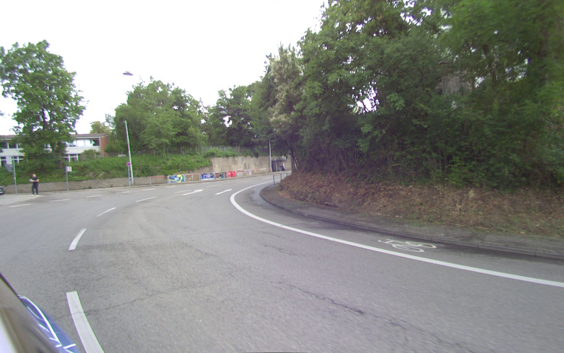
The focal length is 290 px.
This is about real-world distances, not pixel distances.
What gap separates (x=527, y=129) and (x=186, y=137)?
43.1 m

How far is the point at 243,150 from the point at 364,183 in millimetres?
44044

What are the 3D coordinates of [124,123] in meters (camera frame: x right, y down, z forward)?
(-22.69, -7.54, 43.37)

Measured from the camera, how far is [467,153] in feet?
35.8

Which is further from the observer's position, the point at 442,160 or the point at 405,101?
the point at 442,160

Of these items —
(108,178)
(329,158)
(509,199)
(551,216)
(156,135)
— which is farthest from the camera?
(156,135)

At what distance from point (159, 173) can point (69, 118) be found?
16387 millimetres

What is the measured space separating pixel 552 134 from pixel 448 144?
2.55 meters

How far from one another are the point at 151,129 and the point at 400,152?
36.8 metres

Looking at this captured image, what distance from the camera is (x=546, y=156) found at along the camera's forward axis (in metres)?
7.97

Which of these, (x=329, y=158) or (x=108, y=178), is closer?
(x=329, y=158)

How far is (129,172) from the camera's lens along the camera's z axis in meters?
36.6

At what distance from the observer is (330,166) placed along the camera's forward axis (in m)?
16.2

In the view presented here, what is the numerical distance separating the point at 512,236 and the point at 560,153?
2.96m

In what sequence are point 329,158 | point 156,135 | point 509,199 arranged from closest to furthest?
point 509,199 → point 329,158 → point 156,135

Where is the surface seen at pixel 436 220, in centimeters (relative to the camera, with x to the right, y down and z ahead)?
(476, 131, 878)

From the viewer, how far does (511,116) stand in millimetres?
8203

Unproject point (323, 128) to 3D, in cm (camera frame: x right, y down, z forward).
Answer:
(227, -226, 1444)

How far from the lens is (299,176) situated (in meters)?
18.4

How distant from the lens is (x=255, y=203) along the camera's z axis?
598 inches

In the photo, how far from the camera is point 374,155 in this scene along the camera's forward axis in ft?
39.5

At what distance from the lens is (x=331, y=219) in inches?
402

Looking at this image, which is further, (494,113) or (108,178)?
(108,178)
